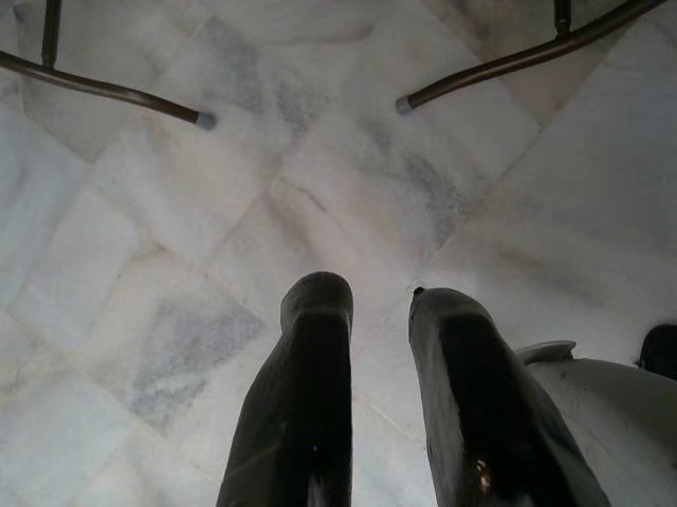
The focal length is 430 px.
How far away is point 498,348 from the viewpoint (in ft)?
0.23

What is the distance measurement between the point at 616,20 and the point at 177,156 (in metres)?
0.63

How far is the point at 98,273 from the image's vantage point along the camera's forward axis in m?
0.72

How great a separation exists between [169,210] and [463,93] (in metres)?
0.51

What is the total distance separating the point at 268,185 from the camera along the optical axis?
27.28 inches

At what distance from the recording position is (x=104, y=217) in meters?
0.73

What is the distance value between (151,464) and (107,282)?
306 mm

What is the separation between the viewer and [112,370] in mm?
713

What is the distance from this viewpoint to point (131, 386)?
27.83 inches

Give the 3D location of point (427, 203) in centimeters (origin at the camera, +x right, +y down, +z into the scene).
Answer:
(13.0, -7.6, 66.1)

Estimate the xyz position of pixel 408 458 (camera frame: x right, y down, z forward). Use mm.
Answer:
(98, 305, 638)

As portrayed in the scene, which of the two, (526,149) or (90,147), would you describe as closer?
(526,149)

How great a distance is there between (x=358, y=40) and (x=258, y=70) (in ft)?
0.55

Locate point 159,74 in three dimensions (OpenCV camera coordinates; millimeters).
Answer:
(-313, -306, 736)

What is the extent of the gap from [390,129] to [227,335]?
0.41 meters

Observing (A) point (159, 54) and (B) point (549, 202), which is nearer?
(B) point (549, 202)

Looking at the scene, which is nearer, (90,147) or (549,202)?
(549,202)

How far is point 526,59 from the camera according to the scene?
0.56 metres

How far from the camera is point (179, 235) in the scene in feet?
2.32

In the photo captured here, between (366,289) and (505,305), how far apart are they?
0.21 m

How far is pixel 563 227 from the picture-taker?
2.080 ft
